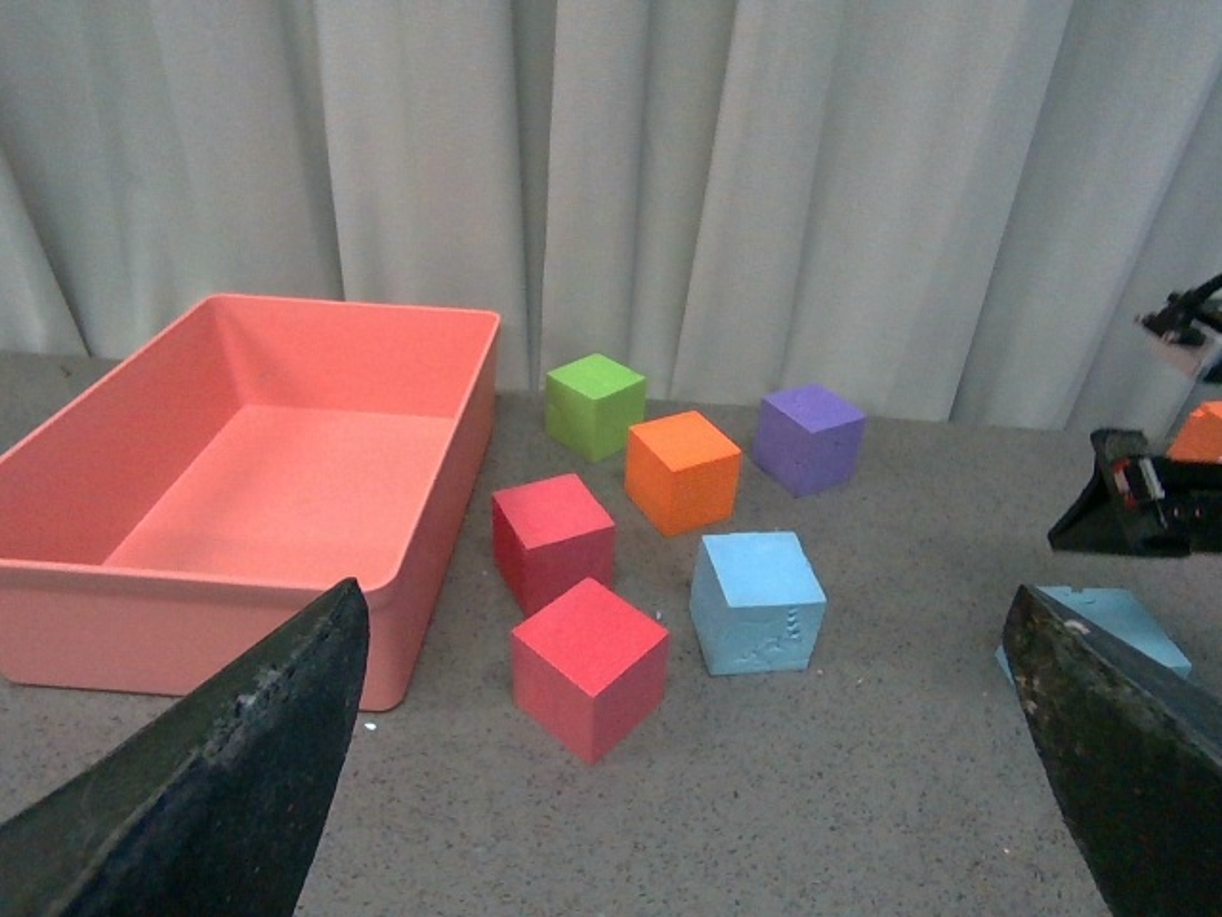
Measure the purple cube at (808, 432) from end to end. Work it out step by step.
True size ≈ 9.2 cm
Opposite edges: (793, 493), (820, 387)
Apparent size = √((820 − 793)² + (493 − 387)²) = 109 px
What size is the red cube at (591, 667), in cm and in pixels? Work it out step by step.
True size ≈ 8.5 cm
Opposite edges: (531, 617), (648, 715)
Apparent size = √((648 − 531)² + (715 − 617)²) = 153 px
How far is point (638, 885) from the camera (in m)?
0.344
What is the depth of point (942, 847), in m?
0.368
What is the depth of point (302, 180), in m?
0.649
